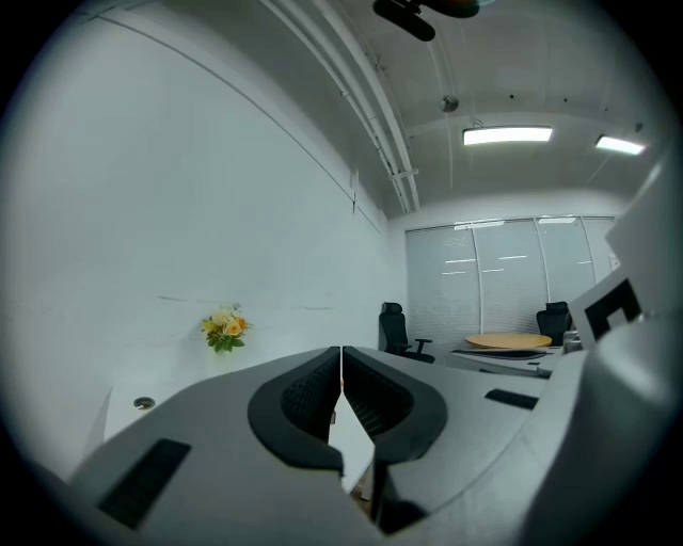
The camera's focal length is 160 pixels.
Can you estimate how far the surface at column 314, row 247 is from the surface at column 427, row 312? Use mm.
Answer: 1997 millimeters.
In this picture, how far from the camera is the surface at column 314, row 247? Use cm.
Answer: 101.3 centimeters.
